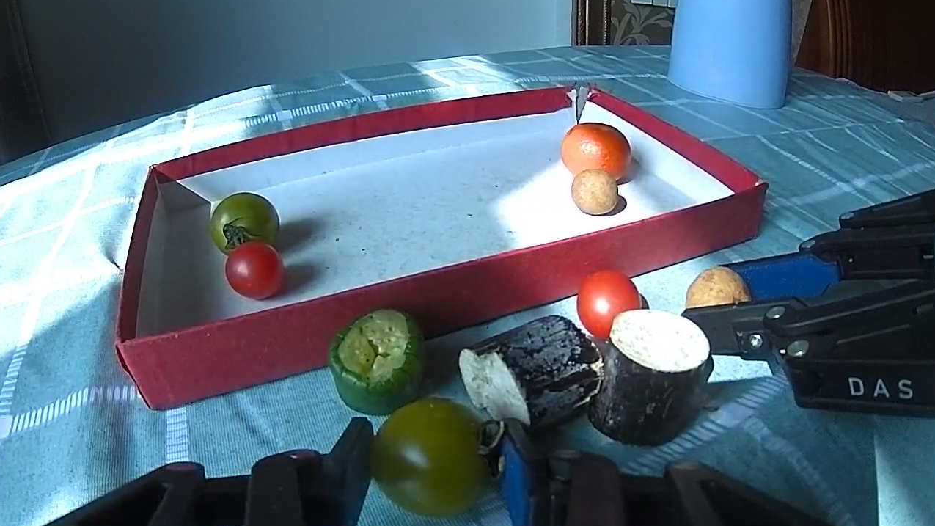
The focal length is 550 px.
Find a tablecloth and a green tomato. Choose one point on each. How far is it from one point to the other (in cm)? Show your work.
Tablecloth: at (48, 388), depth: about 19.2 cm
Green tomato: at (428, 456), depth: about 13.4 cm
Gap in the image plane: about 16.6 cm
Depth gap = 19.2 - 13.4 = 5.8 cm
Straight-line distance = sqrt(gap in the image plane^2 + depth gap^2) = sqrt(16.6^2 + 5.8^2) = 17.6 cm
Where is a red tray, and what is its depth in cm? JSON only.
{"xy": [672, 243], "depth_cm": 23.7}
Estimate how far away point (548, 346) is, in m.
0.16
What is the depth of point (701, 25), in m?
0.50
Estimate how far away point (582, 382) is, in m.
0.16
